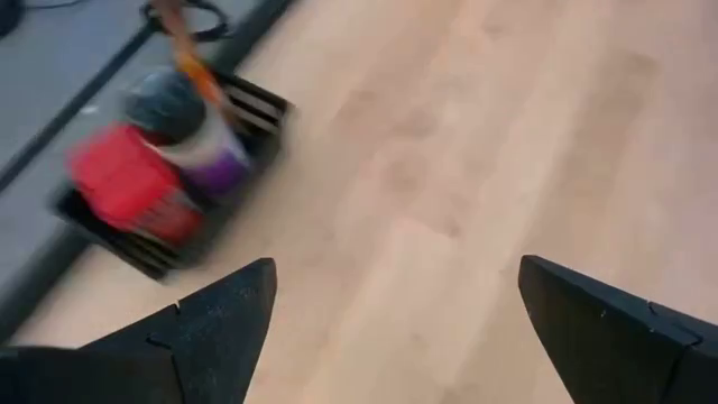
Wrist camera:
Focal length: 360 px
Is the black basket @ x=263, y=108 further left than the gripper is? (yes/no)
yes
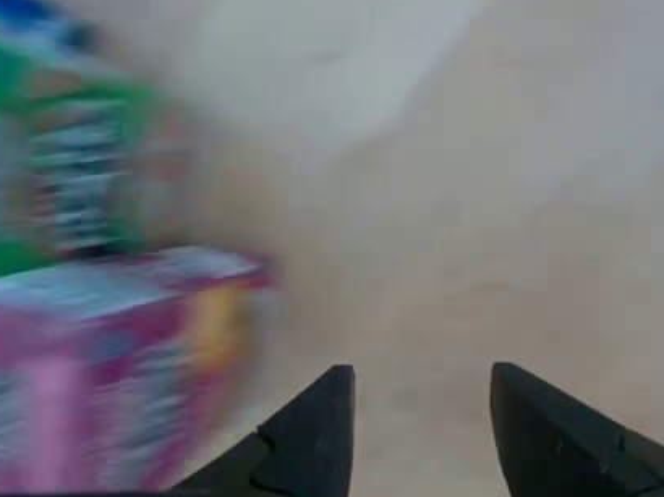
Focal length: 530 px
Is the pink Raisin Bran box @ x=72, y=416 further left than the gripper is? (yes/no)
yes
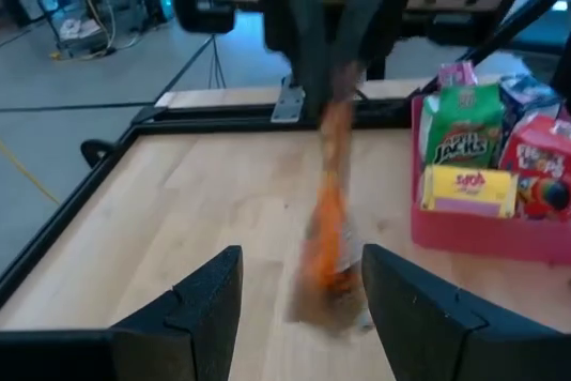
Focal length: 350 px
Is the pink tray @ x=556, y=242 further left than the gripper is? (yes/no)
no
